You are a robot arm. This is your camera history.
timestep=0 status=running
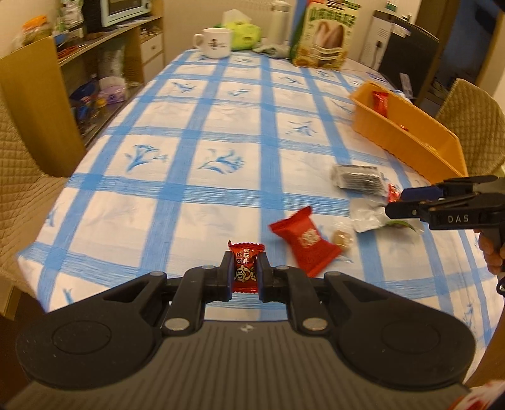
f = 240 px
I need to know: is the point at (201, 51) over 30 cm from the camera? yep
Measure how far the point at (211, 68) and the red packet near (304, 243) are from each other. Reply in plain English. I'd say 50.1 cm.
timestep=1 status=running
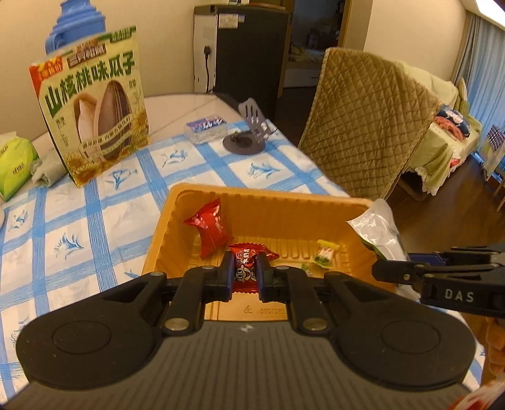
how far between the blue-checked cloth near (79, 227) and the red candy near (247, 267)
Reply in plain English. Roughly 31.2 cm in a straight line.
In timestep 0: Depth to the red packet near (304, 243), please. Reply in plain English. Close to 22.0 cm.
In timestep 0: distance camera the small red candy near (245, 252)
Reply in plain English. 14.0 cm.
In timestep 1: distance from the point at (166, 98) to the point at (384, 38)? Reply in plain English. Somewhere around 179.9 cm.
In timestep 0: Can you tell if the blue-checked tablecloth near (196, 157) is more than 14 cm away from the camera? yep
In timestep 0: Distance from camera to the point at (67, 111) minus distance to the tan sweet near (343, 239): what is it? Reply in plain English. It's 36.0 cm deeper.
